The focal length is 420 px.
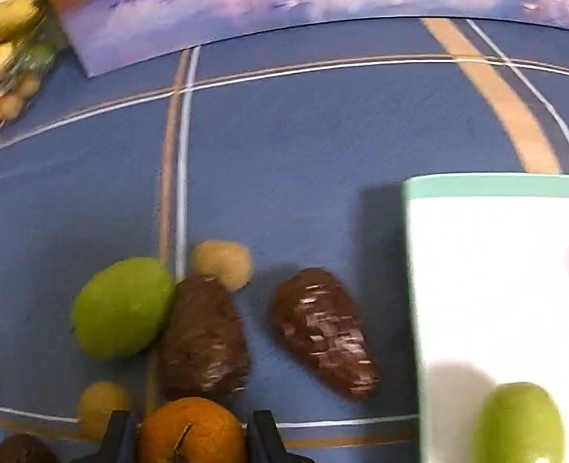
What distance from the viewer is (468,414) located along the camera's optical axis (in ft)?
0.475

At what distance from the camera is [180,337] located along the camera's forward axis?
0.492 ft

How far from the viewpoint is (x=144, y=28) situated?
0.310 meters

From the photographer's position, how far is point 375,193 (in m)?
0.209

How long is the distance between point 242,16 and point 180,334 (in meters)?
0.271

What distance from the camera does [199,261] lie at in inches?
7.13

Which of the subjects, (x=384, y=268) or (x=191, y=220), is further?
(x=191, y=220)

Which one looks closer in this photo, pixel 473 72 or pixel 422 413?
pixel 422 413

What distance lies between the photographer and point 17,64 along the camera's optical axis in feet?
1.000

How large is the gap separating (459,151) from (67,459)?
25.4 centimetres

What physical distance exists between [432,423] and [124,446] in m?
0.116

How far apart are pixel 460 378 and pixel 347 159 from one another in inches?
4.89

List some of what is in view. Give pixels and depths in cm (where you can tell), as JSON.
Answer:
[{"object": "orange", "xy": [191, 454], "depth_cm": 9.5}, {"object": "clear box", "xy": [3, 101]}, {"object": "green fruit", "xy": [520, 454], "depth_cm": 10.6}, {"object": "white tray", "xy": [529, 183], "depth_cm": 17.6}]

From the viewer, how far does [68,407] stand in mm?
165

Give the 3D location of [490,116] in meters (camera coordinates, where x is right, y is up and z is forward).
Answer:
(0.129, 0.075, 0.230)

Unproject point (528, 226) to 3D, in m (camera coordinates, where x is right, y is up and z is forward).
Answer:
(0.126, 0.009, 0.189)

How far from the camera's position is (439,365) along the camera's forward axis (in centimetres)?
15.8

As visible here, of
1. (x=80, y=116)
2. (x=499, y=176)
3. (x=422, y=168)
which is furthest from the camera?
(x=80, y=116)
